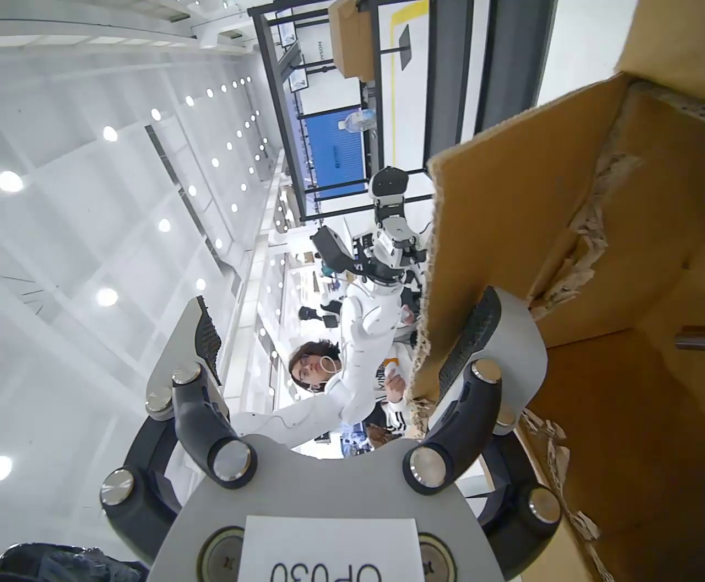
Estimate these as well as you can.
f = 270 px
Q: As seen in the photo, which lies farther from the camera: pixel (x=326, y=412) or pixel (x=413, y=239)?
(A) pixel (x=413, y=239)
(B) pixel (x=326, y=412)
A: B
Q: In this image, is pixel (x=354, y=335) over 30 cm away from the camera?
(A) No
(B) Yes
A: B
Q: Checking: how far is pixel (x=362, y=33) from my camera right now?
(A) 28.3 cm
(B) 16.5 cm
(C) 48.6 cm
(D) 83.6 cm
A: D
Q: In this image, is pixel (x=350, y=386) over 30 cm away from the camera?
(A) No
(B) Yes
A: B
